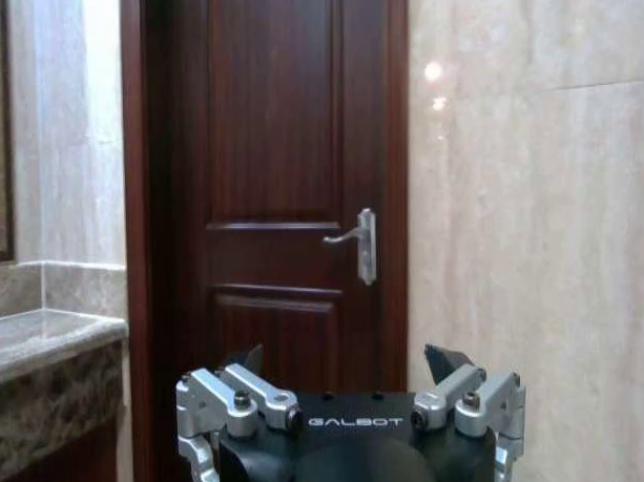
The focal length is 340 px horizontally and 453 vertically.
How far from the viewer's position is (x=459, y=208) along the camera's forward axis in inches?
28.48

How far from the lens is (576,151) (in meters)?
0.652

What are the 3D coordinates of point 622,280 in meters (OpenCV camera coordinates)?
(0.570, 0.057, 0.634)

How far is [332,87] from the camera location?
0.904 metres

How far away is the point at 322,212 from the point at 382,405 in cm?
80.0

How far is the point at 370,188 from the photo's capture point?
2.883 ft

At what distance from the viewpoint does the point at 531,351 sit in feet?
2.252

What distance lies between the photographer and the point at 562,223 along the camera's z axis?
0.663 m

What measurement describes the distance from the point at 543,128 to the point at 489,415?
2.280 feet

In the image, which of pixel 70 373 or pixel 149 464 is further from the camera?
pixel 149 464

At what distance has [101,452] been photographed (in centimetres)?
104.4

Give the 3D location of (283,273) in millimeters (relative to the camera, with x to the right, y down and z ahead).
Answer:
(-111, 69, 972)

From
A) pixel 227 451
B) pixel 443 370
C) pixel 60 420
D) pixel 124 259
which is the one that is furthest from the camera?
pixel 124 259

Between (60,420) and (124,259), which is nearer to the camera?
(60,420)

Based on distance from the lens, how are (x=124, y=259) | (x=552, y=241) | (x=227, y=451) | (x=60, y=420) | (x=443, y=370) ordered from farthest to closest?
(x=124, y=259) > (x=60, y=420) > (x=552, y=241) > (x=443, y=370) > (x=227, y=451)

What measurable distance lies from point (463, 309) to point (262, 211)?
22.49 inches

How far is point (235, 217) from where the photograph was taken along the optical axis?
101.6 centimetres

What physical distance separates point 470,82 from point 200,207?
787 millimetres

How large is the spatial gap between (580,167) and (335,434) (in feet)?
2.438

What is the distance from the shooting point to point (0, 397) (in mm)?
739

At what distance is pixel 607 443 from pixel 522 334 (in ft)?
0.692

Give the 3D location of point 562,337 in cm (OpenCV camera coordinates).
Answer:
(48.0, 14.5, 66.8)

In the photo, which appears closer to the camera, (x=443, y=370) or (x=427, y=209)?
(x=443, y=370)
